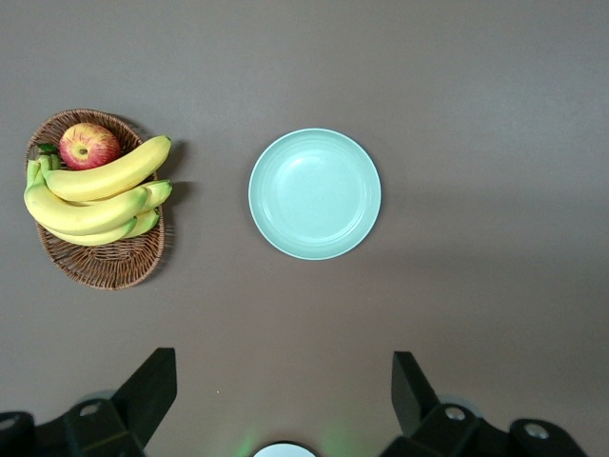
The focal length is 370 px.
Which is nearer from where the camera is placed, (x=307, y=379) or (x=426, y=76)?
(x=426, y=76)

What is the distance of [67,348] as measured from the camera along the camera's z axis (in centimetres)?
66.5

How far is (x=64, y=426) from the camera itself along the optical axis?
99mm

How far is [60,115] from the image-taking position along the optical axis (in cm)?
53.3

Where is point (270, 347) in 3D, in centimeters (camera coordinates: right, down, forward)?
(-6.4, 20.0, 64.4)

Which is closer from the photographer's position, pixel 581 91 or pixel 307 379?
pixel 581 91

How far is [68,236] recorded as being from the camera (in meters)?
0.515

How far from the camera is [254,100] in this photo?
551mm

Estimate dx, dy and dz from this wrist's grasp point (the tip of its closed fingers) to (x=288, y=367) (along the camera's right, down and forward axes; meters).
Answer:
(-0.023, 0.175, 0.487)

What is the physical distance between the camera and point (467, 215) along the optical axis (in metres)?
0.576

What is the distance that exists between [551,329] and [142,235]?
696mm

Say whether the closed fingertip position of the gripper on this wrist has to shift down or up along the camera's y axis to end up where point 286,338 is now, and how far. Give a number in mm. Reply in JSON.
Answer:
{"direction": "down", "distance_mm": 121}

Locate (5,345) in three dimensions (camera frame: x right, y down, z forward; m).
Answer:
(-0.551, 0.205, 0.667)

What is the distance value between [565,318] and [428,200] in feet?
1.019

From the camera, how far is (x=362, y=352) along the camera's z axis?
0.638m

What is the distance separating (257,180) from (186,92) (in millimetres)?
169

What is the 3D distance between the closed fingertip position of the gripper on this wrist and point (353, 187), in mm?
433

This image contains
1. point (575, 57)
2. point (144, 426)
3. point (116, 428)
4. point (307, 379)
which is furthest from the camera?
point (307, 379)

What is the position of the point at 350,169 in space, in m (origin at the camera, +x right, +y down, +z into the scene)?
(0.066, -0.096, 0.564)

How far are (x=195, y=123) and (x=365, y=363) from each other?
48.7 centimetres

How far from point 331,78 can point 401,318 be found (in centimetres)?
39.8

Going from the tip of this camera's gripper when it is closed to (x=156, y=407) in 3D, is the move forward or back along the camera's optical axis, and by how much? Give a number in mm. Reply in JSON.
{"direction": "back", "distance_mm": 32}

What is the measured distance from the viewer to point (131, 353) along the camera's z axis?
2.170 feet

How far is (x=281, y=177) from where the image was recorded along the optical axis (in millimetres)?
572

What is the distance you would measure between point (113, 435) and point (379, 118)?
533 millimetres

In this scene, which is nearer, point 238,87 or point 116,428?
point 116,428

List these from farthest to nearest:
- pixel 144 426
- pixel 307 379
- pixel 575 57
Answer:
pixel 307 379 > pixel 575 57 > pixel 144 426
